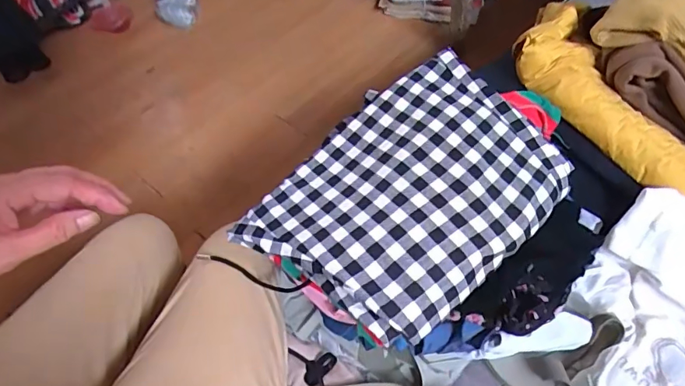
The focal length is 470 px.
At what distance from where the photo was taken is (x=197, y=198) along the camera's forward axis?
1.321 metres

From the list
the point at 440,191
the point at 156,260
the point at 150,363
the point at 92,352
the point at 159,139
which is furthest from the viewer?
the point at 159,139

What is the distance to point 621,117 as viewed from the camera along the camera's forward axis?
0.554 m

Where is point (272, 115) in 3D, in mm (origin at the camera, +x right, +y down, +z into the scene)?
(-211, -235, 1417)

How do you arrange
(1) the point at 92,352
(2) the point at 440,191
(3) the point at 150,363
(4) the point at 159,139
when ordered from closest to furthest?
(2) the point at 440,191
(3) the point at 150,363
(1) the point at 92,352
(4) the point at 159,139

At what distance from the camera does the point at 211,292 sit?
1.743 ft

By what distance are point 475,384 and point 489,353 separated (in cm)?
6.1

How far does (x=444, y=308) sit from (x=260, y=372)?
0.193 metres

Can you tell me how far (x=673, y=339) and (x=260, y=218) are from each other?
47.5cm

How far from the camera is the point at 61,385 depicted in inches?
21.01

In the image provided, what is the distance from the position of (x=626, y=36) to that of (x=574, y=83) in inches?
3.27

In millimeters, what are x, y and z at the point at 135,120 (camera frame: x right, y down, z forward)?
(-646, -230, 1499)

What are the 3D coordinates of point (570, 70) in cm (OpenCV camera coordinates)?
(29.1, -15.6, 57.4)

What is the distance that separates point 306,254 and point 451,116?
0.204 m

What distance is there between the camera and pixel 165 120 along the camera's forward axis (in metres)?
1.440

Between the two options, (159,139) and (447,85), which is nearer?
(447,85)

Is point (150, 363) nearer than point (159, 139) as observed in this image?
Yes

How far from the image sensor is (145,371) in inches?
19.13

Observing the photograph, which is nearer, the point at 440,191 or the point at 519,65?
the point at 440,191

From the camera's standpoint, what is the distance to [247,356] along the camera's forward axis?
0.469m

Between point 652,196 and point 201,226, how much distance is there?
3.158 feet

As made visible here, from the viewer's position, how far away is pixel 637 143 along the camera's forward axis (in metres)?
0.542

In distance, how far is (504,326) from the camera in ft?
1.576
